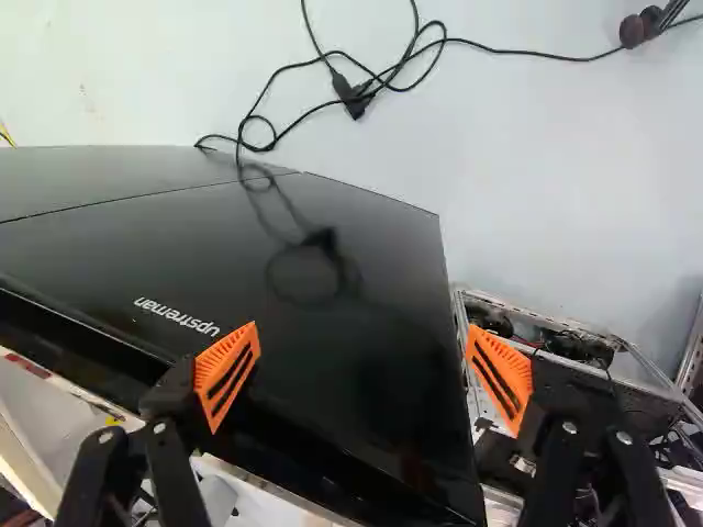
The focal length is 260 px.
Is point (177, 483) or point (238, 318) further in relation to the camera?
point (238, 318)

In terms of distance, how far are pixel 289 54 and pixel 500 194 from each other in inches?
29.38

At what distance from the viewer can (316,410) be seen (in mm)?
187

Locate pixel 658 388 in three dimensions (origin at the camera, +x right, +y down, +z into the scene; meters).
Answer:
(0.761, 0.291, 0.649)

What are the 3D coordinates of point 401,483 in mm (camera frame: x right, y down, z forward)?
(24, 128, 160)

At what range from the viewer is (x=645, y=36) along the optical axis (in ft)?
1.782

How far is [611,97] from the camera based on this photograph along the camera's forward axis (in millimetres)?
643

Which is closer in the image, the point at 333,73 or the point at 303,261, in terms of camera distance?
the point at 303,261

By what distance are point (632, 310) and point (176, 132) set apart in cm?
164.9

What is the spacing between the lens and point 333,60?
74.3cm

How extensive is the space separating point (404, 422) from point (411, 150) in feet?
2.540

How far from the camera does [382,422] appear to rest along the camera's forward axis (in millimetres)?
194

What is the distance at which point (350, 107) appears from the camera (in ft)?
2.522

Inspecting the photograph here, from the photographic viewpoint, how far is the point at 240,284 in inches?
10.96

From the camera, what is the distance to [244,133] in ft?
2.885

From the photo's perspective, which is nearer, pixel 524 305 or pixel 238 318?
pixel 238 318

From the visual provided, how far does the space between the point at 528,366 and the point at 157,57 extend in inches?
50.80

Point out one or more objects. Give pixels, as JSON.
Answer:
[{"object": "loose cable", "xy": [527, 53]}, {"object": "fridge door", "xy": [330, 273]}]
